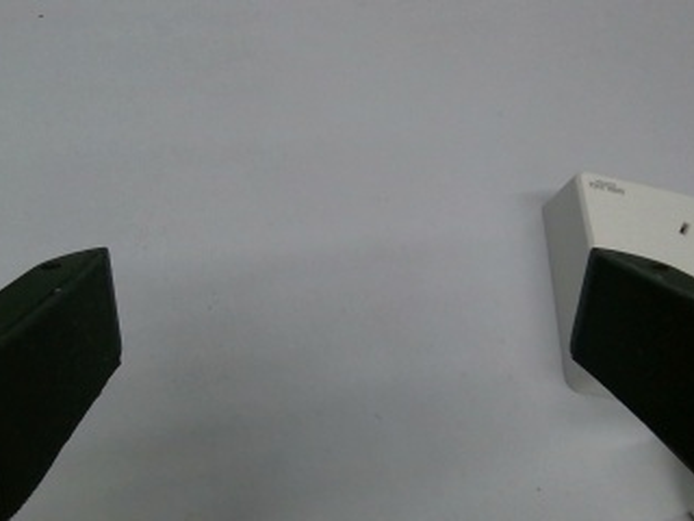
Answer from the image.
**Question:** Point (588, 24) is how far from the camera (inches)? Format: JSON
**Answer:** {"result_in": 12.4}

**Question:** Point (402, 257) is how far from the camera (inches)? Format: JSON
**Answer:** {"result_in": 7.4}

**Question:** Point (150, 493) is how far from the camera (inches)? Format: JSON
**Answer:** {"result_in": 5.0}

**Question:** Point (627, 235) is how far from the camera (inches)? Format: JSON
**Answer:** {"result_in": 7.3}

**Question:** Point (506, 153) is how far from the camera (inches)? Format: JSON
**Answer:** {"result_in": 9.2}

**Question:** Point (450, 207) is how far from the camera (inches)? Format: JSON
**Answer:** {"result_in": 8.2}

